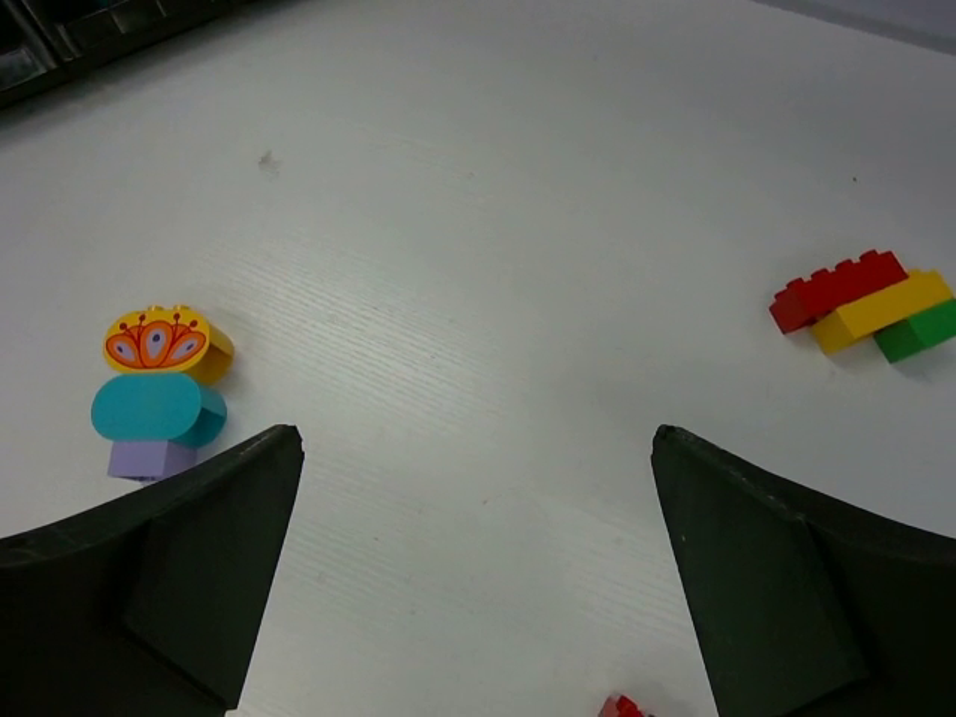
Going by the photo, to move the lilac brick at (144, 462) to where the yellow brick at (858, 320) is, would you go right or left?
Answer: right
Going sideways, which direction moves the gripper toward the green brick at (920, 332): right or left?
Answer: right
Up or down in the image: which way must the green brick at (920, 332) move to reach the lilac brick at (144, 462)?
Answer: down
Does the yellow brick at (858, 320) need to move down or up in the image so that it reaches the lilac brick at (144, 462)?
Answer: down
